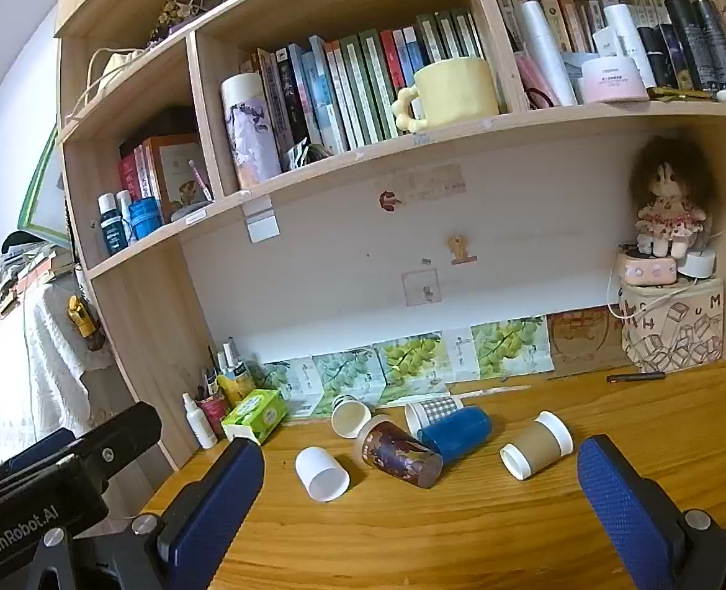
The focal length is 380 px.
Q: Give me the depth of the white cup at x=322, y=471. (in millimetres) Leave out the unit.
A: 502
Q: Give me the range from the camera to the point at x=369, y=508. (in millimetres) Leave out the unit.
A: 470
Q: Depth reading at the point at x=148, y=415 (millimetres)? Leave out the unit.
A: 136
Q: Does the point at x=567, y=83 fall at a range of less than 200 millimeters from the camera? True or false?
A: false
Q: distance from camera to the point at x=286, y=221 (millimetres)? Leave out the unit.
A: 778
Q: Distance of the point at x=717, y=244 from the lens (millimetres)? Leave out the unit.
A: 447
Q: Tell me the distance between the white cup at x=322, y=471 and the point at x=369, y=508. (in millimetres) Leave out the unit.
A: 85
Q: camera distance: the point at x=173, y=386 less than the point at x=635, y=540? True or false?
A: false
